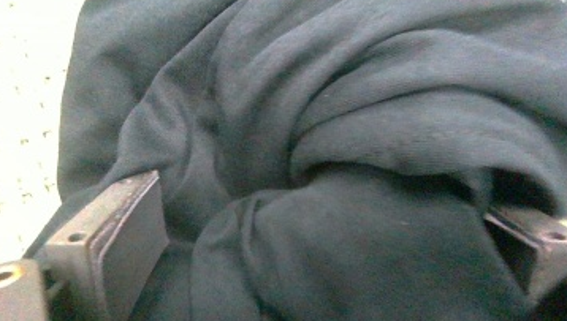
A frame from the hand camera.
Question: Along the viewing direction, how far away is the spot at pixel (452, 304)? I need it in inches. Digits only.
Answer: 2.5

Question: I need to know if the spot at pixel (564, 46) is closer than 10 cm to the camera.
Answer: Yes.

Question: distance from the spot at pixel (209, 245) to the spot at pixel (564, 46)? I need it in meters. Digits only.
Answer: 0.087

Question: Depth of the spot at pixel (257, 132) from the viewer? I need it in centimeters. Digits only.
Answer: 8.2

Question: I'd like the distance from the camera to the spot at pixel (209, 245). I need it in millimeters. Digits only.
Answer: 76

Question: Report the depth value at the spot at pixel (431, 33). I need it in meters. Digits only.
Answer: 0.073

